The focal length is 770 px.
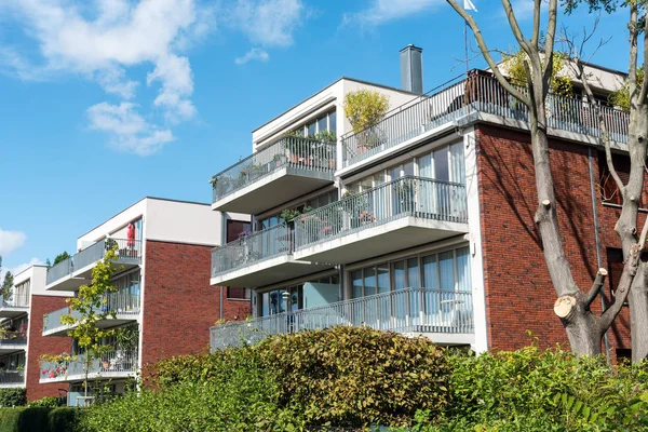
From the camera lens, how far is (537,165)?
16.6m

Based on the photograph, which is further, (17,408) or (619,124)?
(17,408)

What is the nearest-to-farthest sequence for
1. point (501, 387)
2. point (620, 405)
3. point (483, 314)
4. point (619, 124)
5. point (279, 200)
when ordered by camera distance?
point (620, 405) < point (501, 387) < point (483, 314) < point (619, 124) < point (279, 200)

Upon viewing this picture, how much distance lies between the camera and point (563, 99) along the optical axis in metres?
21.1

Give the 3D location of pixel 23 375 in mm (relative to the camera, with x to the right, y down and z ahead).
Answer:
(-20347, 10776, 52188)

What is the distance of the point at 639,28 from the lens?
18.7 meters

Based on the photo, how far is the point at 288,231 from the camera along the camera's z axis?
2386cm

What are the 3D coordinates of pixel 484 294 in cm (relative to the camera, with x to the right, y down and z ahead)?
(378, 185, 1820)

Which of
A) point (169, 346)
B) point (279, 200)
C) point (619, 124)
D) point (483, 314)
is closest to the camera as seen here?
point (483, 314)

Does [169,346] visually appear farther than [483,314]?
Yes

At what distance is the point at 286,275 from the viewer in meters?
26.3

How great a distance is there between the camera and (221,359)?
587 inches

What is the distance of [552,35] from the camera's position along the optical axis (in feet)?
55.6

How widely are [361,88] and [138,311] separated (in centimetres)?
1690

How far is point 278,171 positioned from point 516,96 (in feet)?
30.8

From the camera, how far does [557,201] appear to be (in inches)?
792

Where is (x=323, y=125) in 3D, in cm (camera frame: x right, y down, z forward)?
(-2, -306, 2614)

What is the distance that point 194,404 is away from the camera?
1278 centimetres

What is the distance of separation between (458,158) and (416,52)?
28.1ft

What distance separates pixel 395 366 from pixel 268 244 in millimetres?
13925

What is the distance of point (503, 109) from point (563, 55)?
10.4ft

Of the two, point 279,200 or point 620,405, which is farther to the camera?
point 279,200

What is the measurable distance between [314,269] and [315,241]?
9.16ft
